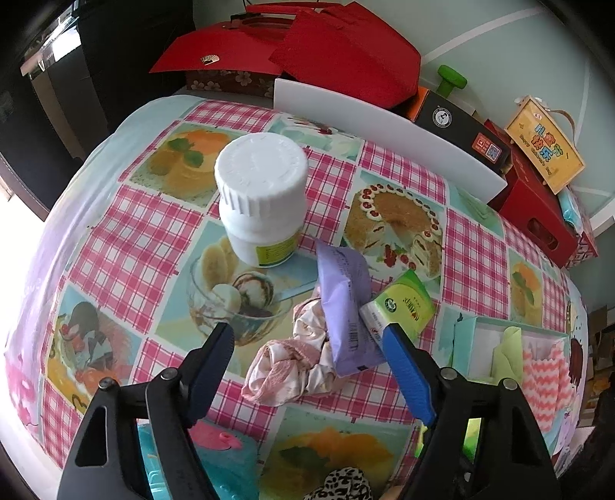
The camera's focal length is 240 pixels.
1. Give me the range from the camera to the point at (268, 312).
18.5 centimeters
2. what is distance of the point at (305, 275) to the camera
20.1 centimeters
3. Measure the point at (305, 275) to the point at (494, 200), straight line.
42.0 centimeters
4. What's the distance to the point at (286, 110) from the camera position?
31.2 centimeters
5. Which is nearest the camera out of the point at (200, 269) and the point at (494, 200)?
the point at (200, 269)
